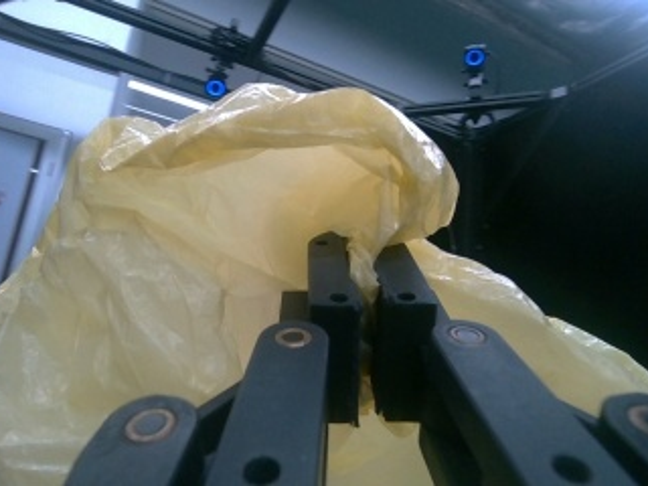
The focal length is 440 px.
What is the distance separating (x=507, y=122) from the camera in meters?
1.803

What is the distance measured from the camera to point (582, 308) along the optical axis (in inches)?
54.56

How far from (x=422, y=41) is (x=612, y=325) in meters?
1.519

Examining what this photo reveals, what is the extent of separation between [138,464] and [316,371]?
0.026 meters

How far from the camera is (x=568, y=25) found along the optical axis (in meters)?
2.317

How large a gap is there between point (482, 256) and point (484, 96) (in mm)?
623

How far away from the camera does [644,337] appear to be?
3.973 ft

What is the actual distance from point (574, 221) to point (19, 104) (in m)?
1.861

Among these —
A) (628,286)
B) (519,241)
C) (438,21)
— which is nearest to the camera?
(628,286)

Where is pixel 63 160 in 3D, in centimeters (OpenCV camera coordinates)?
(-87.1, -27.5, 142.9)

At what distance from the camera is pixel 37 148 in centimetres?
139.3

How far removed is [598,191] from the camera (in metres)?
1.398

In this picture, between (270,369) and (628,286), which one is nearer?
(270,369)

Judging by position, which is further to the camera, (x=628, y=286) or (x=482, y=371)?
(x=628, y=286)

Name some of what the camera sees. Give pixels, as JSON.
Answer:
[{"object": "bag", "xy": [211, 264]}]

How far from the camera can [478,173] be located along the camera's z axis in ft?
6.035

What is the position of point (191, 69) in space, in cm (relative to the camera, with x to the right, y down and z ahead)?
(-49.2, -64.1, 160.2)

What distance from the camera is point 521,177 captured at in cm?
167.8
